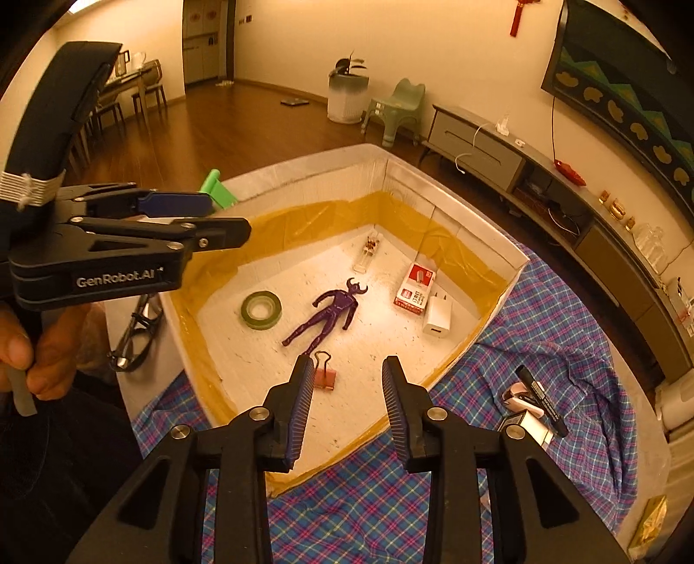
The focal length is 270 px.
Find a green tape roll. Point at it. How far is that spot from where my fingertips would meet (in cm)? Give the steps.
Where the fingertips would meet: pixel (349, 367), depth ~ 12.9 cm
Green tape roll: pixel (261, 309), depth ~ 30.1 cm
Ahead = object depth - fingertip depth = 30.1 - 12.9 = 17.2 cm
Right of the fingertips ~ -10.0 cm
Down from the fingertips ~ -1.9 cm
Distance = sqrt(ahead**2 + right**2 + down**2) = sqrt(17.2**2 + (-10.0)**2 + (-1.9)**2) = 20.0 cm
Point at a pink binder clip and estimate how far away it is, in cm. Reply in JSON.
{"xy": [324, 375], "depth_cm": 25.1}
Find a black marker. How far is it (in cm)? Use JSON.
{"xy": [541, 400], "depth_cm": 23.2}
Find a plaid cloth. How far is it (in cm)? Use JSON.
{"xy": [542, 347], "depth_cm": 27.5}
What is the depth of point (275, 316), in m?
0.29
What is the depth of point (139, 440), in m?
0.18
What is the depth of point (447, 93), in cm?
139.3
